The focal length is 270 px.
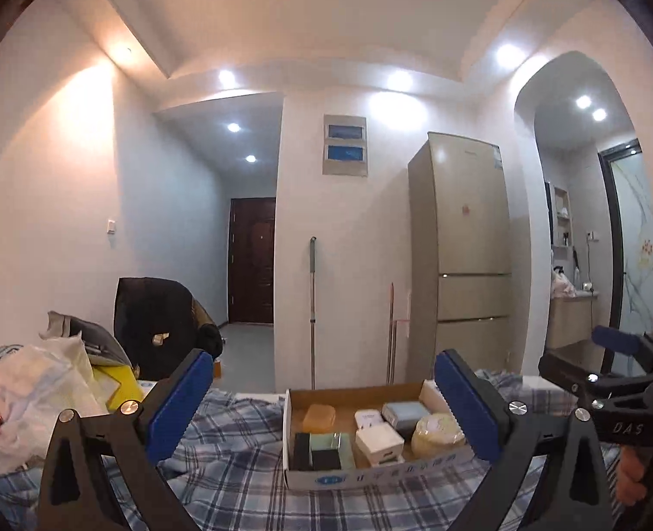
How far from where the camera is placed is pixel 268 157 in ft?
11.001

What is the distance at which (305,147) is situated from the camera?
1.810m

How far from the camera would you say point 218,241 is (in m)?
3.945

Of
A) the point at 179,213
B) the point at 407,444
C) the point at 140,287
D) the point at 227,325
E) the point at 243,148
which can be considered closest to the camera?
the point at 407,444

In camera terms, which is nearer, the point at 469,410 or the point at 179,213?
the point at 469,410

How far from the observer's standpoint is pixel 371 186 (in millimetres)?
1814

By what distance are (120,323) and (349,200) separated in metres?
1.650

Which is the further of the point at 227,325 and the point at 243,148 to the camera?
the point at 227,325

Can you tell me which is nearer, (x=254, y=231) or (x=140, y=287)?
(x=140, y=287)

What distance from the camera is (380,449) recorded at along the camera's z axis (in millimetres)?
249

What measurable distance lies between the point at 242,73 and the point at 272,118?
739mm

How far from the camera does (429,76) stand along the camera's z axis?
157.4 cm

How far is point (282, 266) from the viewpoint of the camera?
177.9cm

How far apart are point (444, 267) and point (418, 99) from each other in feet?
4.986

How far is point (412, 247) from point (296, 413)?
5.189ft

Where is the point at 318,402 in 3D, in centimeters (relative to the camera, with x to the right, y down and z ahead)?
(-1.3, 22.1, 39.1)

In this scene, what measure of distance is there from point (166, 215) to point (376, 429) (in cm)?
279.9

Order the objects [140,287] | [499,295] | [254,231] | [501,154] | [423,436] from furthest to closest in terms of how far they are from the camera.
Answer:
1. [254,231]
2. [501,154]
3. [499,295]
4. [140,287]
5. [423,436]

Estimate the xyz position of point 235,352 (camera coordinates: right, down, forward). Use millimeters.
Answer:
(-1046, 993, 2815)

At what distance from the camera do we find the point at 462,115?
6.108ft

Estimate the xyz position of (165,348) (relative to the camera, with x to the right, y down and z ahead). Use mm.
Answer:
(-862, 440, 1188)

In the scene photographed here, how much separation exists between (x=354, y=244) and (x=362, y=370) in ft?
2.891

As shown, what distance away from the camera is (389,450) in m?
0.252
